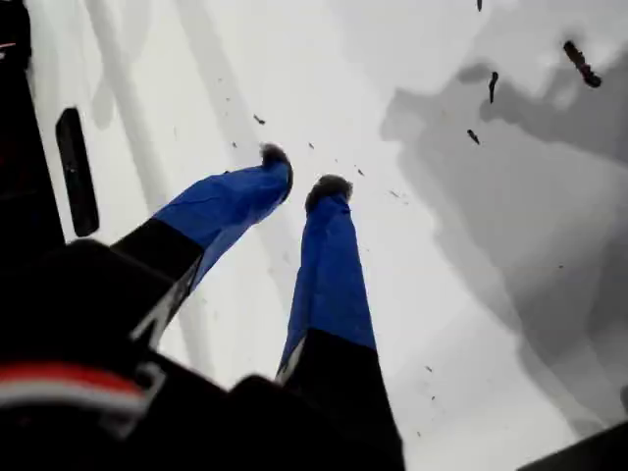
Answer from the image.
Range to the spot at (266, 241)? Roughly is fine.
Around 31cm
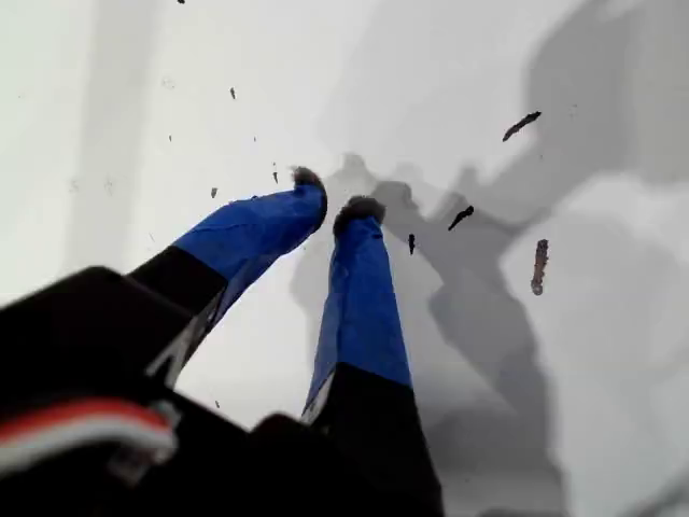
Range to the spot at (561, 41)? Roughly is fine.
Around 15cm
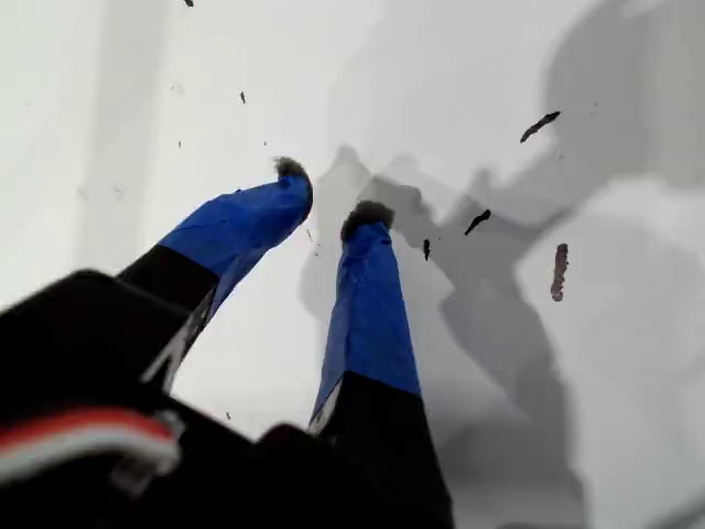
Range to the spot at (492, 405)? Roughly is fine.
Around 19cm
